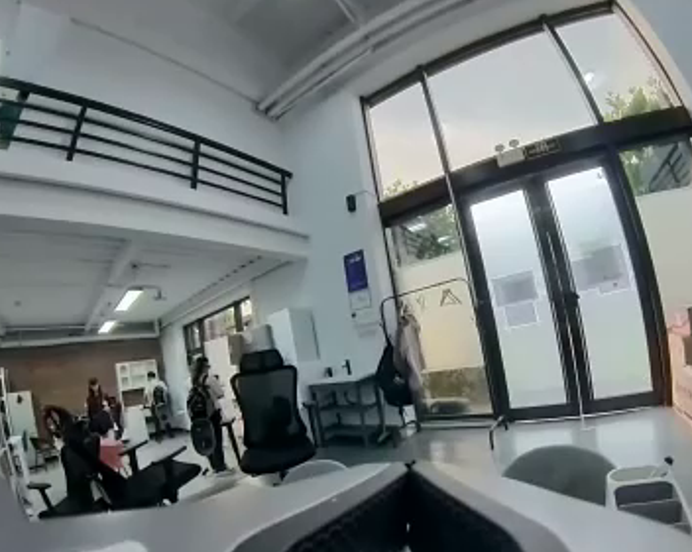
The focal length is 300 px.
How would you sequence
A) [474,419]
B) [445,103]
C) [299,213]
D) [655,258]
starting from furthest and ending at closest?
[299,213] → [445,103] → [474,419] → [655,258]

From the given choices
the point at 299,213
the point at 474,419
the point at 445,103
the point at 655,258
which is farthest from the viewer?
the point at 299,213

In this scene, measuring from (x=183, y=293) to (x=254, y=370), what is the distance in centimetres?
345.3

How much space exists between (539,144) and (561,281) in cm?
132.6

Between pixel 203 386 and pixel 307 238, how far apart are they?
2.286 m

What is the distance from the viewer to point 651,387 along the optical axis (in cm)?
155.0

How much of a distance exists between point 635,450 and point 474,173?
9.003 feet

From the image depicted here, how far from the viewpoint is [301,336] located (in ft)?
11.330

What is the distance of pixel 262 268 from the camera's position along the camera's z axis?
415.7cm

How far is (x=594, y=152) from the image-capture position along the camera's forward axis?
202.3 centimetres

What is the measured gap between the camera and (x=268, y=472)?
156.0 cm

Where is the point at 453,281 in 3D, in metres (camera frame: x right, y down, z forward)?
(1.043, 0.043, 2.773)

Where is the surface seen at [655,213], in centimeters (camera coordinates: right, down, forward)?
(256.7, -65.7, 168.2)

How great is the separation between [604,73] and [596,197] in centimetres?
138.9

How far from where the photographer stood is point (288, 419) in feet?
6.859

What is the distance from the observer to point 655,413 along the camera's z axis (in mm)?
1390

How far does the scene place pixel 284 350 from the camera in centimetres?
345.4

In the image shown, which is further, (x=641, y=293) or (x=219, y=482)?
(x=219, y=482)

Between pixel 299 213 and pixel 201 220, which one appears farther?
pixel 299 213

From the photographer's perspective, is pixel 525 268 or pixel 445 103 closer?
pixel 525 268

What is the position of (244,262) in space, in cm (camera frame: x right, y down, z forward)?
(-140.4, -20.4, 417.2)

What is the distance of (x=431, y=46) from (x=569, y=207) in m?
2.446

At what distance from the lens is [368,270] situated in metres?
3.169
